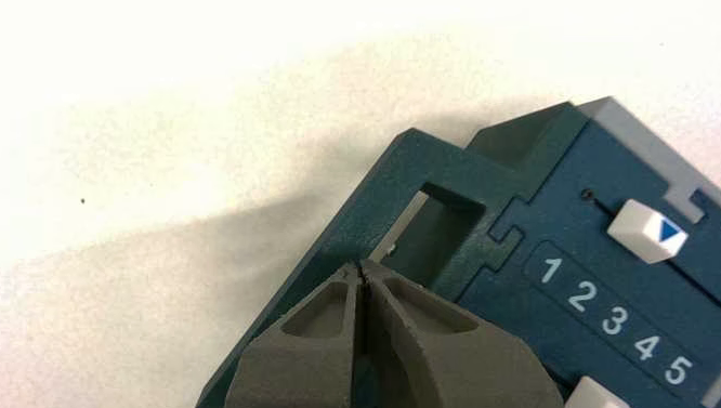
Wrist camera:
Input: Is the surface at (84, 221) nearer to the camera than the white slider knobs at (647, 231), or the other way round? Answer in a sentence.
Output: Comparing the white slider knobs at (647, 231) and the surface at (84, 221), the smaller distance from the camera belongs to the white slider knobs at (647, 231).
Input: Report the point-to-point distance between the surface at (689, 305) and the white slider knobs at (647, 231). Measure in cm. Answer in a sentence.
Output: The distance of the surface at (689, 305) from the white slider knobs at (647, 231) is about 4.2 centimetres.
Input: If you stretched a string from the surface at (453, 195) straight to the surface at (632, 156), how long would it be? Measure in cm. Reply in plain English.
Output: Straight-line distance, the surface at (453, 195) to the surface at (632, 156): 6.3 centimetres.
